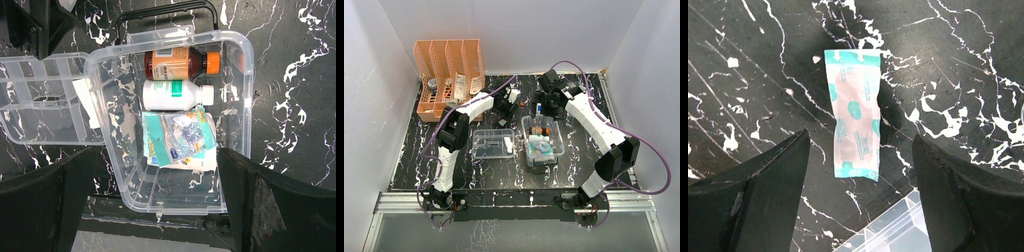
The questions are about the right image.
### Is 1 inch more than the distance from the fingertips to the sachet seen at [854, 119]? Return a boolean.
true

